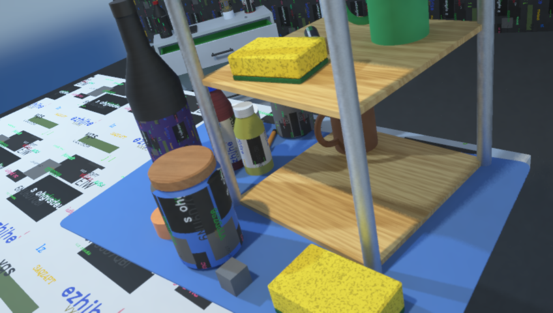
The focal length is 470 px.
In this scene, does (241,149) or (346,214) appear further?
(241,149)

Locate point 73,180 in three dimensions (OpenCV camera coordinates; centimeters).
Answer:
(-37.7, 4.5, 86.3)

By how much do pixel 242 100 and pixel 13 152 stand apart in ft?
5.446

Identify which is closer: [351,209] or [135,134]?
[351,209]

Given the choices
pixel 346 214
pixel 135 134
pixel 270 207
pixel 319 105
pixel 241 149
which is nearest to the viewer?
pixel 319 105

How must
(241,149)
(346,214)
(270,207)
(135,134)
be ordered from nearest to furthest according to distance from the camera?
(346,214) → (270,207) → (241,149) → (135,134)

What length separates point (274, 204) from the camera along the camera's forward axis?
2.123 feet

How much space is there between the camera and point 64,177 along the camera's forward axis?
0.884 meters

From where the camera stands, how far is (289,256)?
561 millimetres

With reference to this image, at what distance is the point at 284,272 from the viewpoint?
1.588 feet

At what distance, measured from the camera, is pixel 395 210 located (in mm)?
581

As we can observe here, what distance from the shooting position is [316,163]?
0.715 m

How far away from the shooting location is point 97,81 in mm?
1385

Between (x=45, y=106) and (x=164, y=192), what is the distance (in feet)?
3.075

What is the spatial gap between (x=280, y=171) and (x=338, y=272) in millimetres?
273

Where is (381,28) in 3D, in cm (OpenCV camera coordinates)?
(12.1, -14.8, 53.7)

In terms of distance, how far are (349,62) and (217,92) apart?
0.361 meters

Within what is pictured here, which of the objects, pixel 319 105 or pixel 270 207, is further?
pixel 270 207

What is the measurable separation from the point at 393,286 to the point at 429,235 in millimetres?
128

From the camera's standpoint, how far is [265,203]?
0.654 meters

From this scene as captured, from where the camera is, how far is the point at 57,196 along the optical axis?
0.823m

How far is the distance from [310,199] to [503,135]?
2005mm

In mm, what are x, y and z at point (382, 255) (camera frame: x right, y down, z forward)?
(118, 111, 520)
